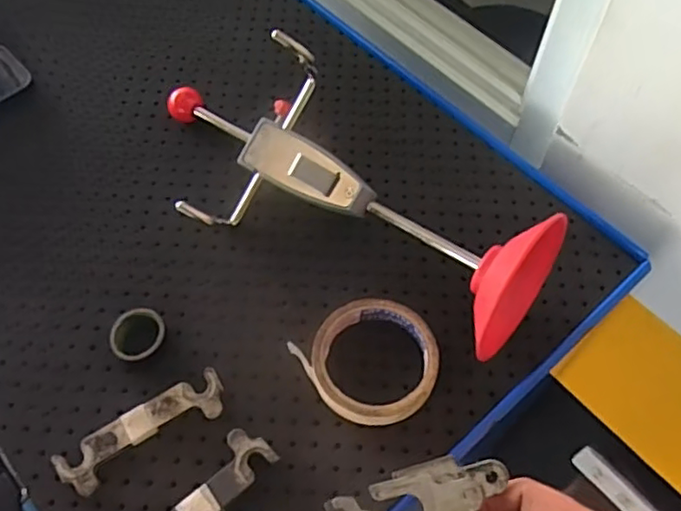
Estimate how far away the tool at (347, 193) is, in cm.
51.7
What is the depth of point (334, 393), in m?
0.46
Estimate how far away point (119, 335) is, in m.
0.47
